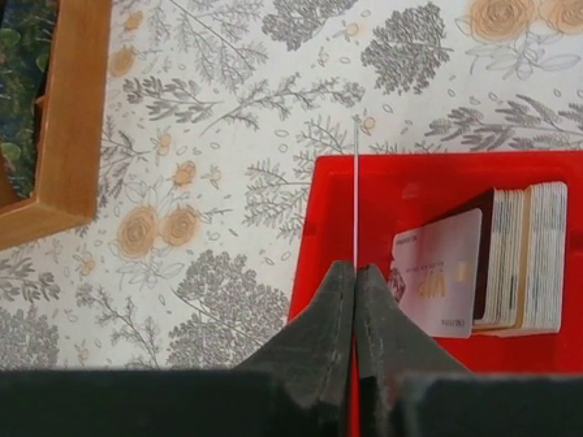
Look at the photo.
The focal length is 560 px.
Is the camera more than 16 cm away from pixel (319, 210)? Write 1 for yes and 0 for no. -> 1
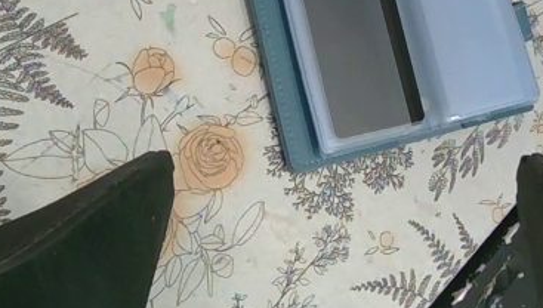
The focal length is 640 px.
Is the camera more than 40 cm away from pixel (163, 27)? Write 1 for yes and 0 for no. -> 0
